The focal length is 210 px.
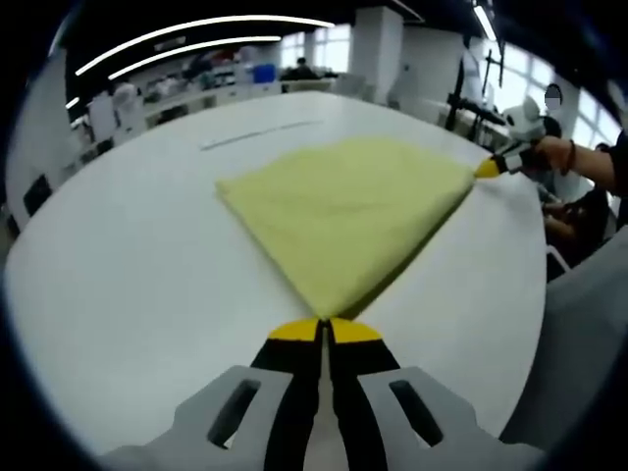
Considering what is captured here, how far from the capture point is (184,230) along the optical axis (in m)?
0.184

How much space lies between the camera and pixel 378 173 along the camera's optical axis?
0.875 feet

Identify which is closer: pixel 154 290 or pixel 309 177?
pixel 154 290

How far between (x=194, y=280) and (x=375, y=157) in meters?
0.293

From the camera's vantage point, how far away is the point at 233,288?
0.142 metres

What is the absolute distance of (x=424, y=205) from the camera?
21.1 centimetres

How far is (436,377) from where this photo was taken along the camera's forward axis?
95mm

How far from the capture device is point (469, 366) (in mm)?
96

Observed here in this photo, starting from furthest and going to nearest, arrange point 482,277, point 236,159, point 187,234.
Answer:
point 236,159, point 187,234, point 482,277

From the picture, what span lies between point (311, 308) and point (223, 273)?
0.076 metres

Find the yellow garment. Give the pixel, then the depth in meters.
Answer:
(343,211), 0.199 meters

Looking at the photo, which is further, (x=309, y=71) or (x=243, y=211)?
(x=309, y=71)

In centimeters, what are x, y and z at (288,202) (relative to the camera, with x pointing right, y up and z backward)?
(-3.3, 2.8, -20.9)

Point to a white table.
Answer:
[128, 285]

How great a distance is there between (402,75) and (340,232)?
5211 millimetres

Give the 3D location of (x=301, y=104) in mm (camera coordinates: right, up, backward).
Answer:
(-74, 460, -664)

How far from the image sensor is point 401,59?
3.278 metres

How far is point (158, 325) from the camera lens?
4.29 inches

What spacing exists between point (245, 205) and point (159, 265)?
110 millimetres
